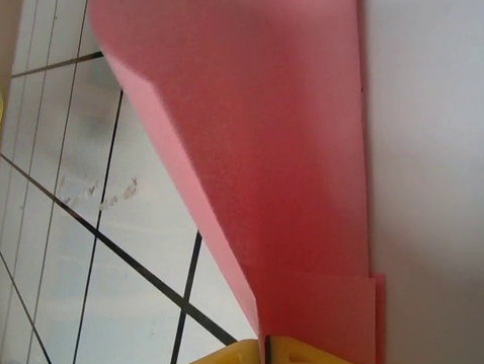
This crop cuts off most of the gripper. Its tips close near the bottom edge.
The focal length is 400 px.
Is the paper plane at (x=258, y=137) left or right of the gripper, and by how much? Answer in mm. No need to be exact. Roughly 2 millimeters left.
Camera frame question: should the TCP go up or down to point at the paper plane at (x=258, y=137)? Up, in the camera frame.
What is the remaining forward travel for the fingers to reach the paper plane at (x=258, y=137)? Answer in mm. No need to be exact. 26 millimeters.
